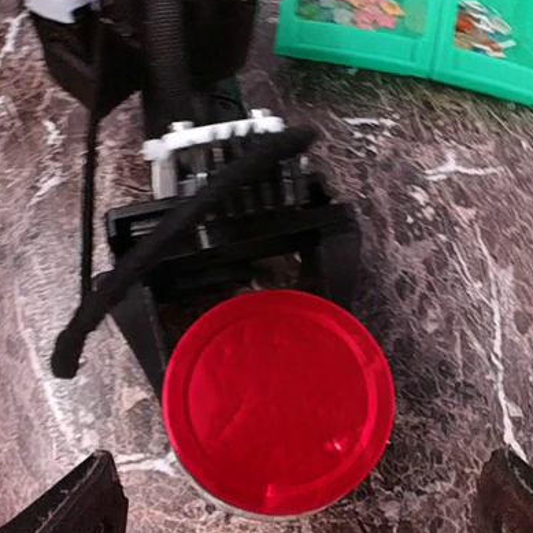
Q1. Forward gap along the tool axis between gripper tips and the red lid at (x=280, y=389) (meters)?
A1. 0.031 m

